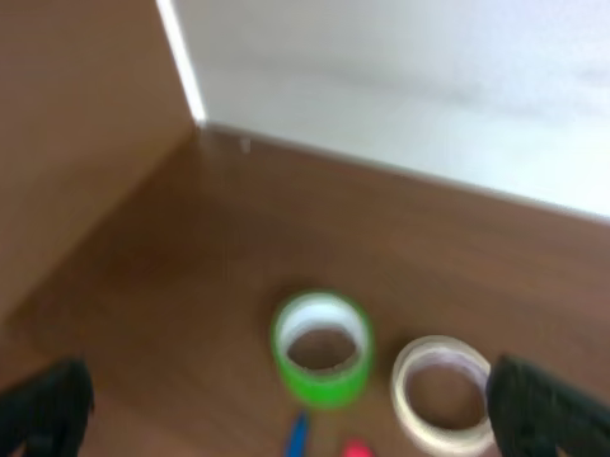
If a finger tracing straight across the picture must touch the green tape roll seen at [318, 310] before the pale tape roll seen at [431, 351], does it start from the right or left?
left
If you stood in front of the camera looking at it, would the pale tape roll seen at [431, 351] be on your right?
no
